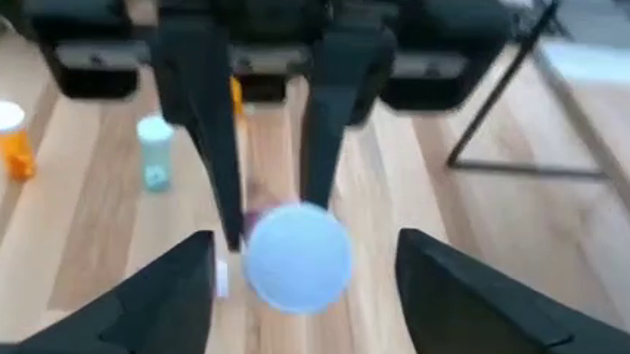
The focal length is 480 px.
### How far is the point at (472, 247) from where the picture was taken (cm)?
42.6 centimeters

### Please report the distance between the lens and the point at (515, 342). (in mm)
67 millimeters

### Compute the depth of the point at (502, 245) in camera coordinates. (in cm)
43.6 centimeters

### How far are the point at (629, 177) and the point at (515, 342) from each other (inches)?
10.8 inches

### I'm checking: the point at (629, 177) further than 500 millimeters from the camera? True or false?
False

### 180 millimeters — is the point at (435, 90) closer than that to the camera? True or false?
False

